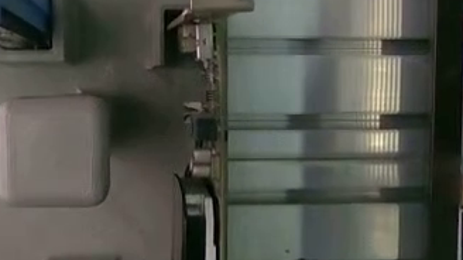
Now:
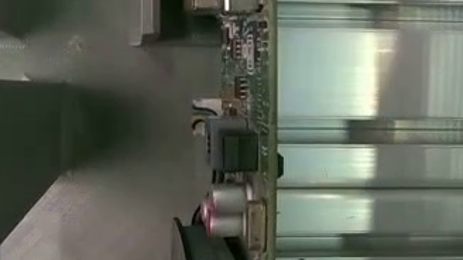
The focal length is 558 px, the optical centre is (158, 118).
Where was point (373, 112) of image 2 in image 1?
[303, 109]
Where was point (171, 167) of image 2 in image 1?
[172, 146]
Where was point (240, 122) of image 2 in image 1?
[209, 115]
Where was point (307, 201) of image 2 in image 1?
[261, 167]
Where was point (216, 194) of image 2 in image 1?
[196, 153]
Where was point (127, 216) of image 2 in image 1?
[144, 178]
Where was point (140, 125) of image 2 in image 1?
[152, 119]
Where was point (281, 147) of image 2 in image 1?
[243, 132]
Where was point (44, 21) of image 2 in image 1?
[90, 54]
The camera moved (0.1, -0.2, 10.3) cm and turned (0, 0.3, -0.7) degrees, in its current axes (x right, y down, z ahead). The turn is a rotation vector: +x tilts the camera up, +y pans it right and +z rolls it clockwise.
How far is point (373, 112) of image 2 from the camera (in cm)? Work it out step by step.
Match in image 1: (303, 109)
Lens distortion: small
Corrected for the turn = (303, 109) rotated by (0, -0.3, 0.7) degrees = (300, 111)
Shift in x = 300 - 373 = -73 px
Pixels from centre = 300 - 158 = 142 px
Depth = (focal length * move right - pixels from centre * move ahead) / shift = (558 * 0.1 - 142 * 10.3) / (-73) = (55.8 - 1462.6) / (-73) = -1406.8 / (-73) = 19.3 cm
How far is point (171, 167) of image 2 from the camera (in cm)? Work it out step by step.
Match in image 1: (172, 146)
Lens distortion: small
Corrected for the turn = (172, 146) rotated by (0, -0.3, 0.7) degrees = (169, 146)
Shift in y = 146 - 167 = -21 px
Pixels from centre = 146 - 118 = 28 px
Depth = (focal length * move down - pixels from centre * move ahead) / shift = (558 * (-0.2) - 28 * 10.3) / (-21) = (-111.6 - 288.4) / (-21) = -400 / (-21) = 19.0 cm
